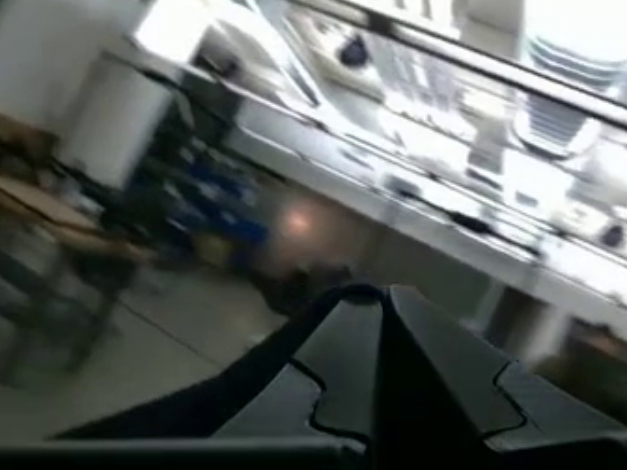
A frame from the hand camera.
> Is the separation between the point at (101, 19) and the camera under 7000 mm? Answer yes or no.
yes
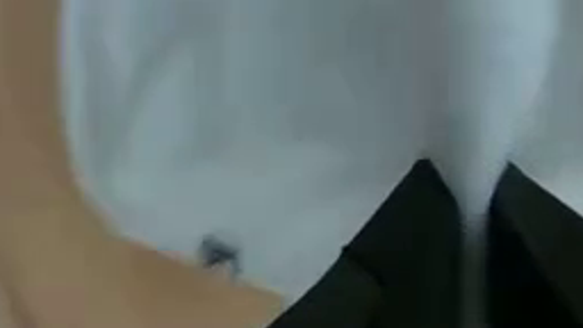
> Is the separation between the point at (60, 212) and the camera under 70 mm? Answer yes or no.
no
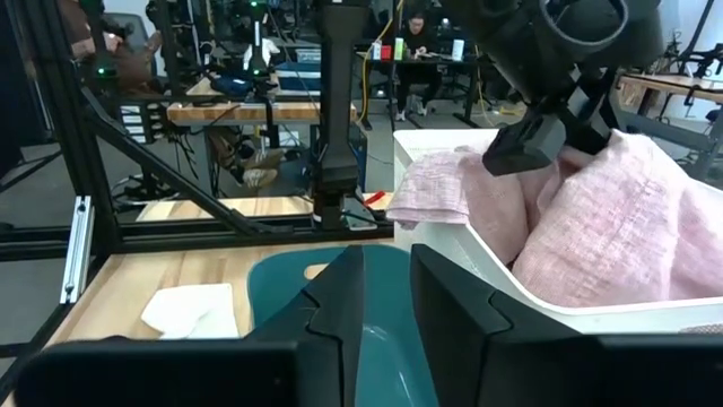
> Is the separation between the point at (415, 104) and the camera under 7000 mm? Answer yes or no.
yes
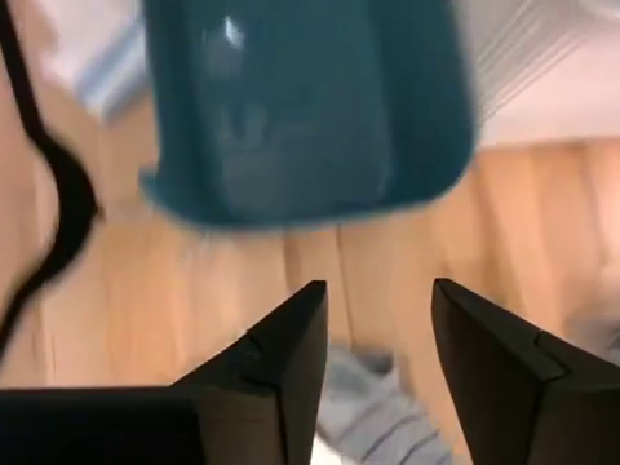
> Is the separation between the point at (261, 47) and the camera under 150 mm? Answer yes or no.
no
